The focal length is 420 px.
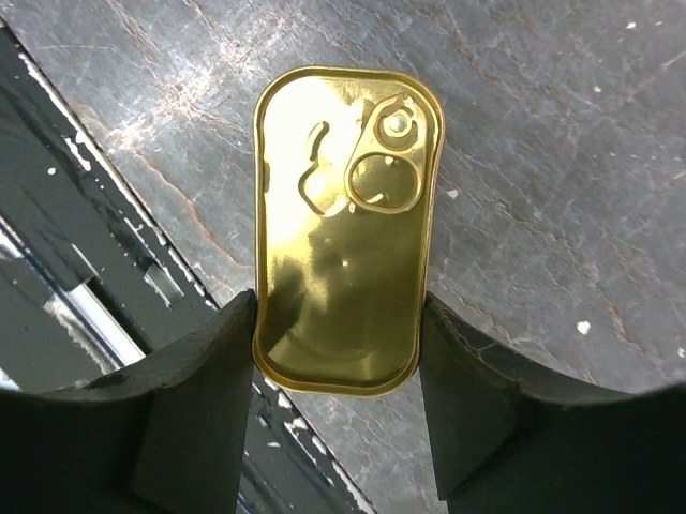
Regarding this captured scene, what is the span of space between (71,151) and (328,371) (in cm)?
15.3

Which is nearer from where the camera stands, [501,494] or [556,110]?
[501,494]

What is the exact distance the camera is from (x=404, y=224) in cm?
12.3

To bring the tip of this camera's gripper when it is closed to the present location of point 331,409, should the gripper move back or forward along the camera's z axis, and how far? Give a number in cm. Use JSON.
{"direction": "forward", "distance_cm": 7.5}

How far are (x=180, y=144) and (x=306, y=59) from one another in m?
0.07

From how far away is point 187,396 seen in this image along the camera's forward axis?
7.6 cm

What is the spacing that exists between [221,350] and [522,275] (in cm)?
15.7

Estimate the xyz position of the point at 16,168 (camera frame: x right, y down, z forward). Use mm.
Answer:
(-146, -40, 186)

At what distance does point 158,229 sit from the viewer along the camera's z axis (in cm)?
19.6

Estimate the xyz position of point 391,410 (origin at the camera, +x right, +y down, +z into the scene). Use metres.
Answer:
(0.026, 0.082, 0.225)

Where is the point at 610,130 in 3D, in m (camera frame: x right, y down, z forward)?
(0.118, -0.056, 0.182)

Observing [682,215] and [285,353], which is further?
[682,215]

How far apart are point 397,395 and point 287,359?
0.11m

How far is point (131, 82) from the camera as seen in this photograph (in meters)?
0.18

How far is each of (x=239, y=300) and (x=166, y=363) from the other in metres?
0.05

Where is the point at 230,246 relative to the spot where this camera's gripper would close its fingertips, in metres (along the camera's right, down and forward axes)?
(-0.051, -0.022, 0.049)

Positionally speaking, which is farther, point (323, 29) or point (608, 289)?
point (608, 289)

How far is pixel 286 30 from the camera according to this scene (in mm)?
171

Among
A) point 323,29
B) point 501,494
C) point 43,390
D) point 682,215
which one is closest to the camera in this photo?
point 501,494

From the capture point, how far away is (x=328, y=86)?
4.55 inches

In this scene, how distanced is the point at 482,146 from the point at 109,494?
178 mm

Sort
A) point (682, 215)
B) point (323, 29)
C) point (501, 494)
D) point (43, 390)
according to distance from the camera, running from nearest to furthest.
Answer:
point (501, 494) < point (323, 29) < point (682, 215) < point (43, 390)

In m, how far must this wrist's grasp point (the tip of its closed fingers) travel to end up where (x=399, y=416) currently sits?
0.11

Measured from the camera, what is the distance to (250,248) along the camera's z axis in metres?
0.20

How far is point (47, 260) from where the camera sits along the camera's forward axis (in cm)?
19.8

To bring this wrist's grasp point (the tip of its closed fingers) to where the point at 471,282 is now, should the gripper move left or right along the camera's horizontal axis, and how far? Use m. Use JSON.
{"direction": "right", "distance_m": 0.064}

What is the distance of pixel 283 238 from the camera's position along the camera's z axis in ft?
0.41
